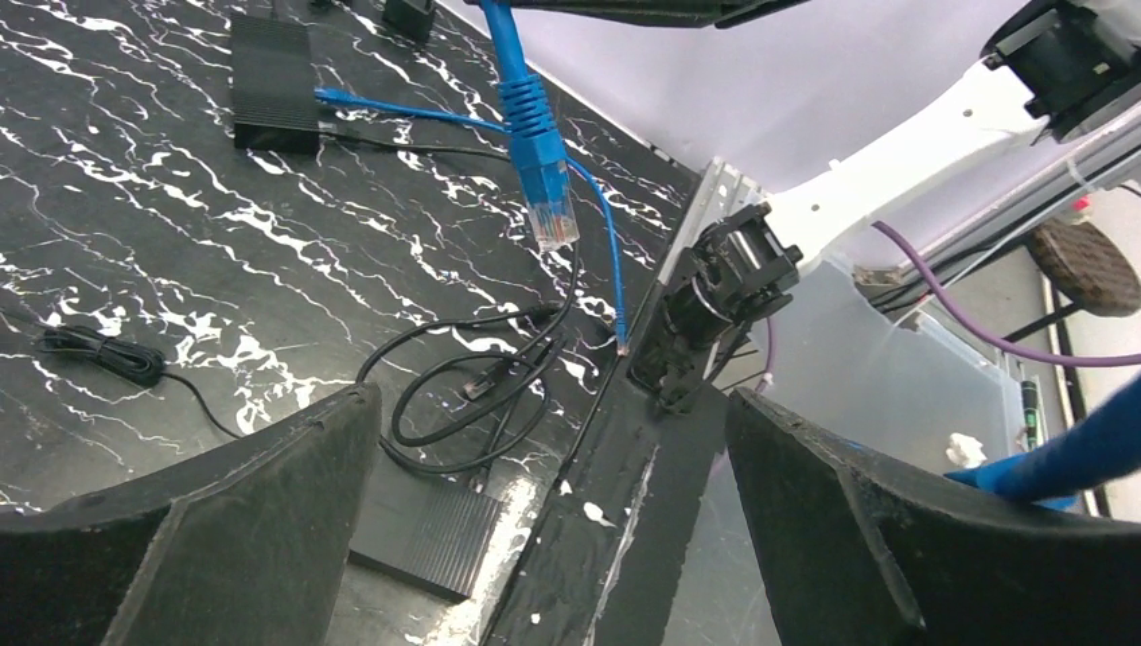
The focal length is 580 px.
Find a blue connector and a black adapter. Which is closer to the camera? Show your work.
Blue connector: at (536, 148), depth ≈ 14.5 cm
Black adapter: at (275, 80), depth ≈ 50.5 cm
Comparison: 14.5 < 50.5
Answer: blue connector
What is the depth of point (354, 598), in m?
0.360
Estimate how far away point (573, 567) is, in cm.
43.0
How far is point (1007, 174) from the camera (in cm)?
64.0
